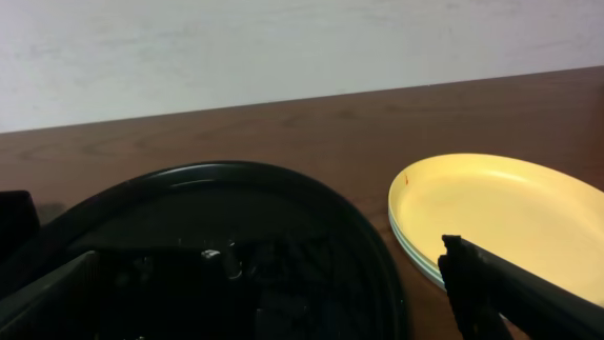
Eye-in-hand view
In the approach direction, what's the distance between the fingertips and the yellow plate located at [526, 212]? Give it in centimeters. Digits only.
19.8
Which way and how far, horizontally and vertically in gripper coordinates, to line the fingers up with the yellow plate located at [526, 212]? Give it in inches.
right by 9.7; down by 4.6
